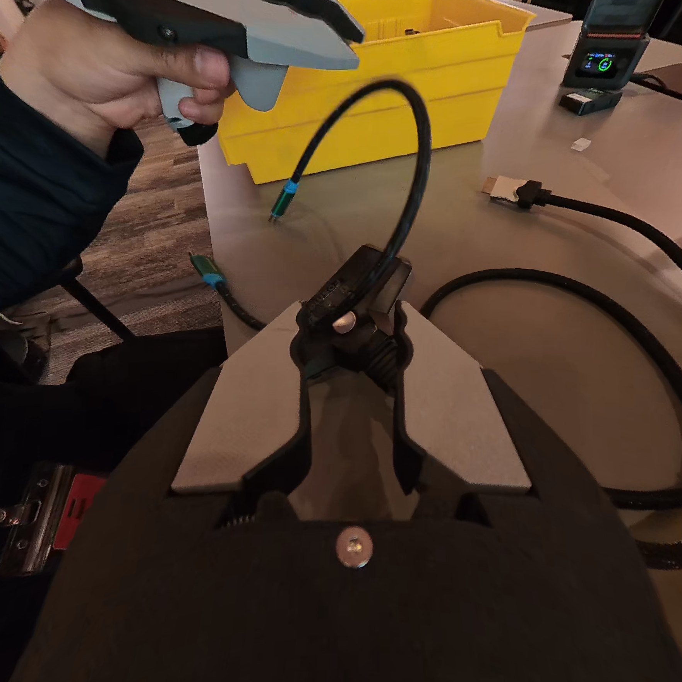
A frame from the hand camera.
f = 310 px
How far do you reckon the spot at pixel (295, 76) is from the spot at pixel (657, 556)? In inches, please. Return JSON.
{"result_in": 14.2}
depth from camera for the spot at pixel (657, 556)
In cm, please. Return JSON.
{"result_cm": 10.8}
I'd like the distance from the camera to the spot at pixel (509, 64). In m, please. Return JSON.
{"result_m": 0.282}
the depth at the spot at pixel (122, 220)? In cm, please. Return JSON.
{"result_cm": 169.0}
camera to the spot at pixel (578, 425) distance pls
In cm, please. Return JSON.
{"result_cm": 16.5}
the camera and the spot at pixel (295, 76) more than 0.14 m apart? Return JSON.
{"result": true}
